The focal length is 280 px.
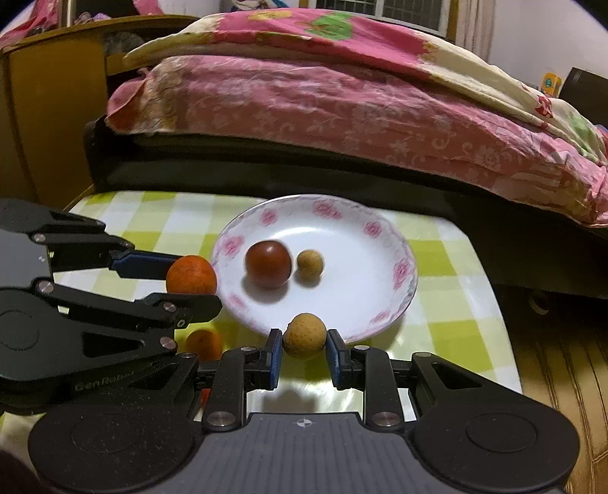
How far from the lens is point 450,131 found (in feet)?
0.906

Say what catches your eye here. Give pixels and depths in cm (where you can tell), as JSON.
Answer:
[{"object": "tan longan", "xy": [305, 335], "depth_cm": 13.9}, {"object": "green checked tablecloth", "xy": [448, 262], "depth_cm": 28.9}, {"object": "wooden cabinet", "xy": [46, 114]}]

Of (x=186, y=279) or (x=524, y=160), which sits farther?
(x=524, y=160)

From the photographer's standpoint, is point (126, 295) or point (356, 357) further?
point (126, 295)

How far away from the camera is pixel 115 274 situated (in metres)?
0.247

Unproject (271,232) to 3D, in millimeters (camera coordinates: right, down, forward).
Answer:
(-37, -37, 293)

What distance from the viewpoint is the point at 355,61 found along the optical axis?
274 millimetres

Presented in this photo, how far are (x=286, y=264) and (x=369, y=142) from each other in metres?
0.184

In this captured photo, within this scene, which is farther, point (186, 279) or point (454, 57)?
point (454, 57)

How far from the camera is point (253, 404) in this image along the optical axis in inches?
7.10

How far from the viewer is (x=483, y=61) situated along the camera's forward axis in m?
0.295

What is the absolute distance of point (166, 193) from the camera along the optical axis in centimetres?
33.6

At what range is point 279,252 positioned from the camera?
0.229m

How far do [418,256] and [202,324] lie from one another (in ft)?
0.756

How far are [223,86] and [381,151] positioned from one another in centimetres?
20.8

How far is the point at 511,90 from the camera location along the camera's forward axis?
0.889ft

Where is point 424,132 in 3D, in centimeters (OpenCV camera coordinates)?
(13.9, -15.9, 28.4)

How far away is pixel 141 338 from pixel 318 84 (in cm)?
30.9
